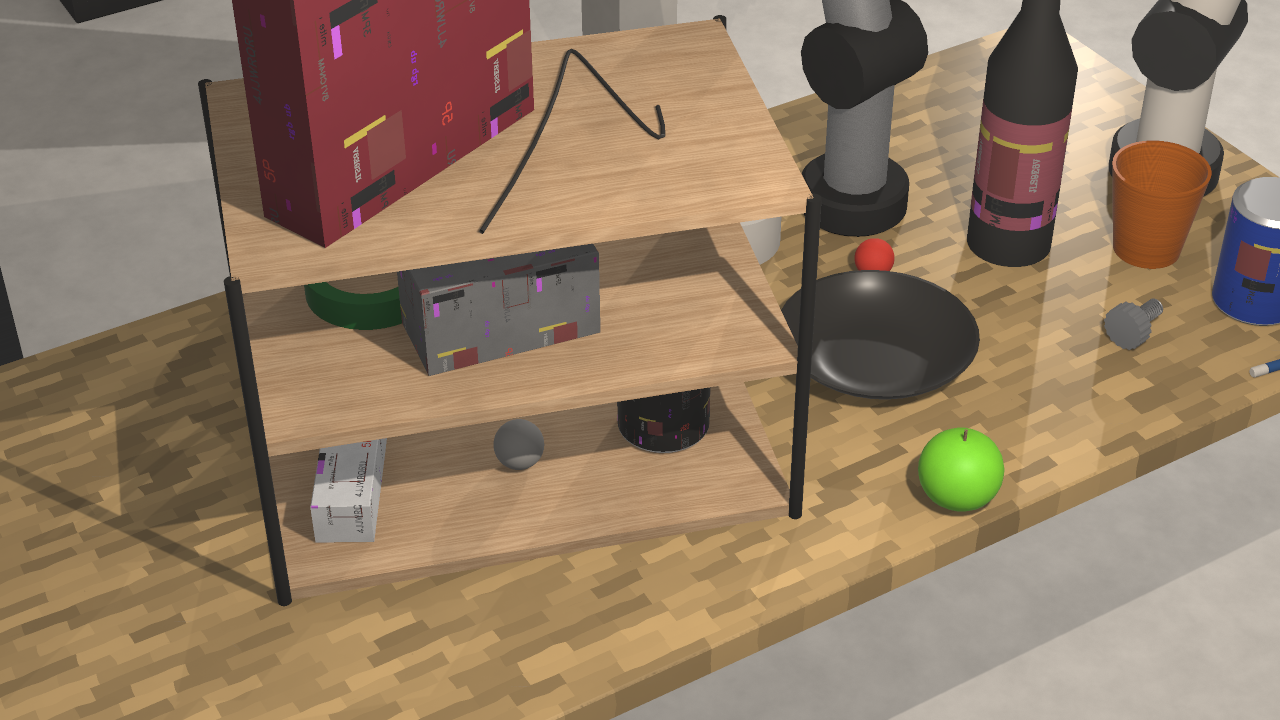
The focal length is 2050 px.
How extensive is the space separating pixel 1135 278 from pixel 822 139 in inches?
13.60

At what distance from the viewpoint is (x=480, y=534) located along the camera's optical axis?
155.8 cm

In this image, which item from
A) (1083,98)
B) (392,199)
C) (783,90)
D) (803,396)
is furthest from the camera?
(783,90)

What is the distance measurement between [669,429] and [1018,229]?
0.406m

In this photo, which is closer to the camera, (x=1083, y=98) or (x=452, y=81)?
(x=452, y=81)

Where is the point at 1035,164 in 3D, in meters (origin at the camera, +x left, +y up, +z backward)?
(-0.340, 0.168, -1.764)

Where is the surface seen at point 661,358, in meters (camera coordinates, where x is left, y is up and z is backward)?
(-0.016, 0.001, -1.494)

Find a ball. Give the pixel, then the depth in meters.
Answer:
(518, 444), 1.587 meters

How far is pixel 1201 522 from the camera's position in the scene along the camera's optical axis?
248.1cm

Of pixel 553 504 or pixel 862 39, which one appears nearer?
pixel 553 504

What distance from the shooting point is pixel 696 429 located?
1.621 m

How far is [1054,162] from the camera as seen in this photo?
1772 mm

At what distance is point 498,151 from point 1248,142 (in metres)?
1.970

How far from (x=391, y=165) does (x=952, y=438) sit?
487 mm

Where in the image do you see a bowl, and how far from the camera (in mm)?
[886,334], 1754 mm

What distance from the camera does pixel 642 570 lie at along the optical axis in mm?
1544

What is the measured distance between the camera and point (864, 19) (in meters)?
1.758

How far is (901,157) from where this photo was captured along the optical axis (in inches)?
77.55

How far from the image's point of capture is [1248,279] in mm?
1739
